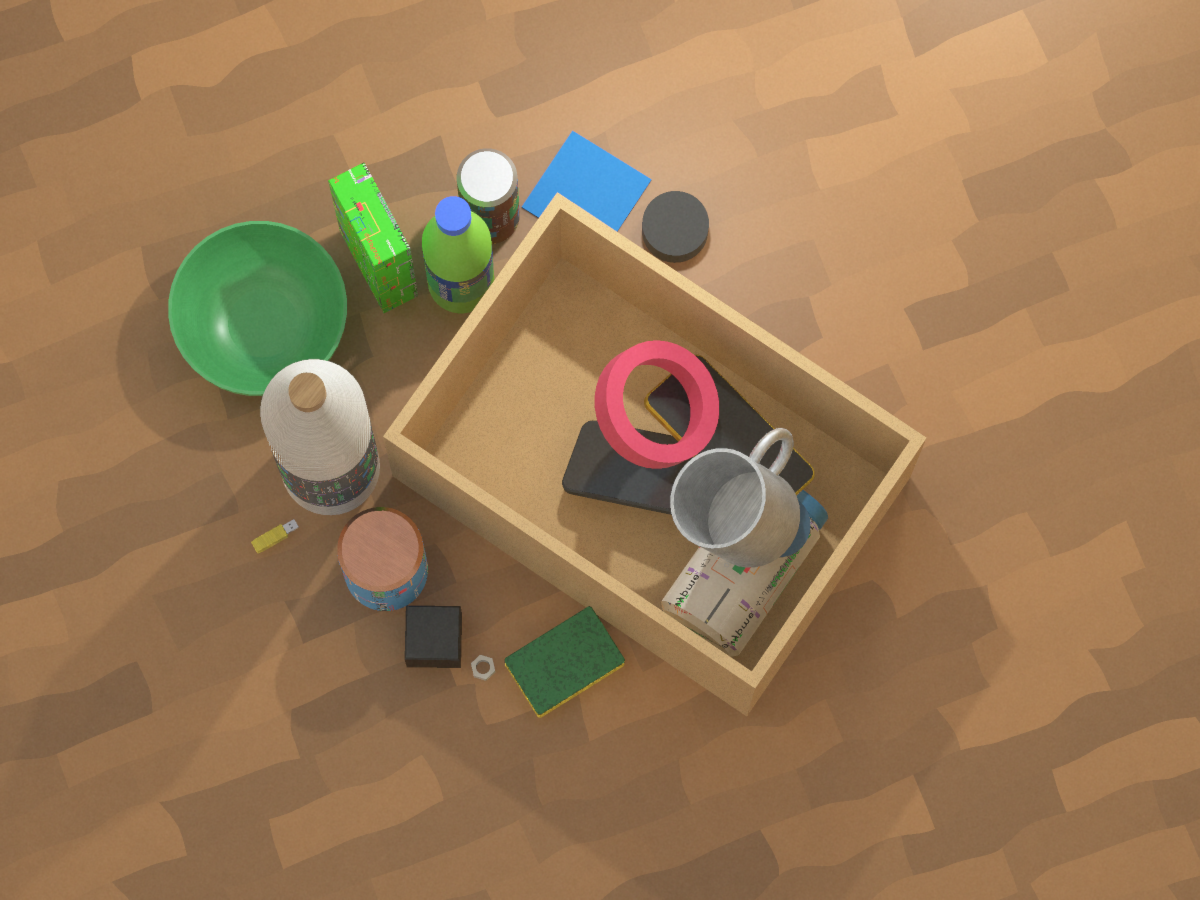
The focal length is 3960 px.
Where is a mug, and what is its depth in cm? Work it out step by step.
Position in the image: (738, 503)
Edges: (671, 506), (795, 495)
Apparent size = sqrt((795 - 671)^2 + (506 - 495)^2) = 124 px
Real size ≈ 10.5 cm
Depth = focal length * real size / apparent size = 3960 * 10.5 / 124 = 335.3 cm
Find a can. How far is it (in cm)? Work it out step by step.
Position in the image: (491, 190)
Edges: (460, 197), (518, 194)
Apparent size = sqrt((518 - 460)^2 + (197 - 194)^2) = 58 px
Real size ≈ 5.0 cm
Depth = focal length * real size / apparent size = 3960 * 5.0 / 58 = 341.4 cm
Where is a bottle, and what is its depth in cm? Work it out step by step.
Position in the image: (457, 256)
Edges: (424, 258), (491, 250)
Apparent size = sqrt((491 - 424)^2 + (258 - 250)^2) = 67 px
Real size ≈ 5.8 cm
Depth = focal length * real size / apparent size = 3960 * 5.8 / 67 = 342.8 cm
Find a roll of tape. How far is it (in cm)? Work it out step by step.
Position in the image: (693, 387)
Edges: (629, 349), (684, 460)
Apparent size = sqrt((684 - 629)^2 + (460 - 349)^2) = 124 px
Real size ≈ 10.6 cm
Depth = focal length * real size / apparent size = 3960 * 10.6 / 124 = 338.5 cm
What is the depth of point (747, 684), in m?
3.320
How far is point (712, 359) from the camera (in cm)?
354.3
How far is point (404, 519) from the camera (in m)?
3.403
